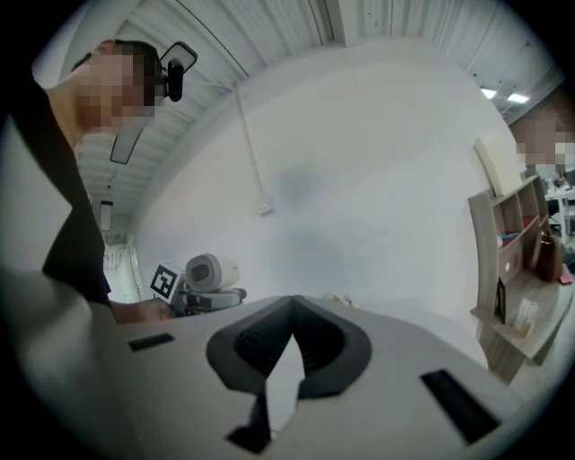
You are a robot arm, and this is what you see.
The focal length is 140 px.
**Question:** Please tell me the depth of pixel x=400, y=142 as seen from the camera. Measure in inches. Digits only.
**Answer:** 19.2

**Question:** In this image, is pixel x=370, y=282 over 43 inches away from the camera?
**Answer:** Nope.

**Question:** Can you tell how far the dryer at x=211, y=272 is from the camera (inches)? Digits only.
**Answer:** 8.3

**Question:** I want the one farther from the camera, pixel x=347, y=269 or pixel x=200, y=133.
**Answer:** pixel x=200, y=133

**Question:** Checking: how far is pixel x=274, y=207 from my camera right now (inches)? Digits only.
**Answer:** 27.6

